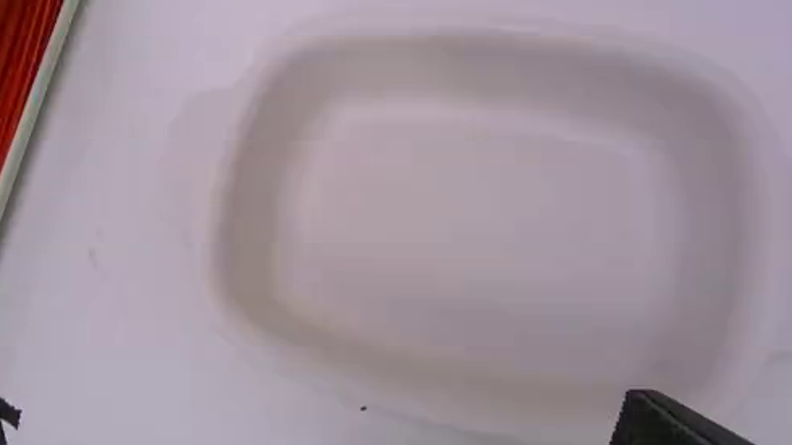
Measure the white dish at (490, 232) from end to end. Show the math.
Actual size ~ 18.9 cm
Endpoints: (213, 200), (772, 266)
Size in the image = sqrt((772 - 213)**2 + (266 - 200)**2) = 563 px
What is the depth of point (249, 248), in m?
0.260
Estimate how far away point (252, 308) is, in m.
0.244
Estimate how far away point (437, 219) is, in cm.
26.2
